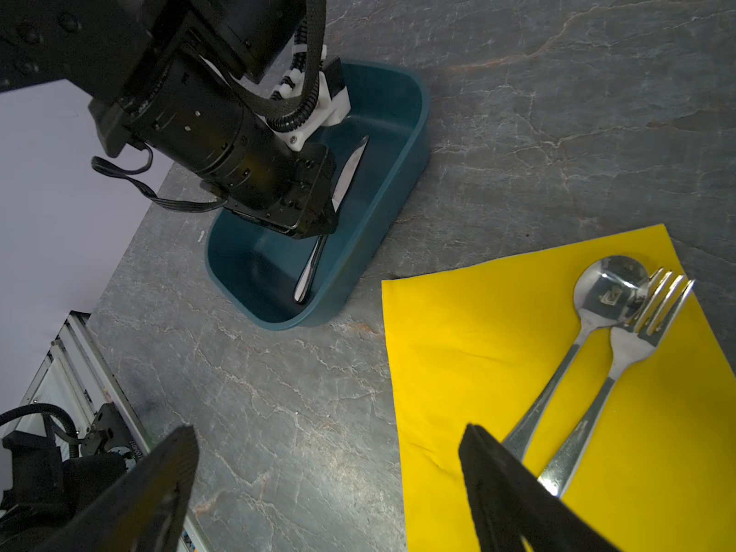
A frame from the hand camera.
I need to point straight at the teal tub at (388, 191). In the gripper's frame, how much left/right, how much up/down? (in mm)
Right: 51mm and up: 26mm
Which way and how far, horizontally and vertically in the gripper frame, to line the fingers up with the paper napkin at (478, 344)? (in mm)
Right: 119mm and down: 71mm
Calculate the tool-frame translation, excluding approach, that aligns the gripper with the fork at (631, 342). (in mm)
Right: 196mm and down: 43mm
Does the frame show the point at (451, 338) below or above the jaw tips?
Above
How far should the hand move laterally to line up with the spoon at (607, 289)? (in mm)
Right: 183mm
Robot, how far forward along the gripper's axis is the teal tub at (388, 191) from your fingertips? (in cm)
About 18cm
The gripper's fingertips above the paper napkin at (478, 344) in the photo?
No
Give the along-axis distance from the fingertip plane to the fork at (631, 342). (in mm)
About 92mm
